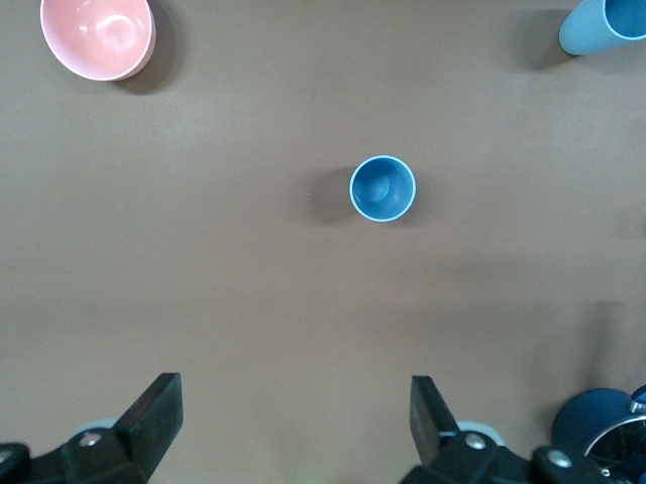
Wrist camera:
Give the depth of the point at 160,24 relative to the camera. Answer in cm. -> 52.5cm.
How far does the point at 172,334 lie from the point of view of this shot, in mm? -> 616mm.
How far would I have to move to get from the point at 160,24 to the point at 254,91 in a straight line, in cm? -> 15.2cm.
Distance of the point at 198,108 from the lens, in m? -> 0.547m.
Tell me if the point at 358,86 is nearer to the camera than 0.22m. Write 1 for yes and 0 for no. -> 0
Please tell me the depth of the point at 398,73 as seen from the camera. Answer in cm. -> 53.6cm.
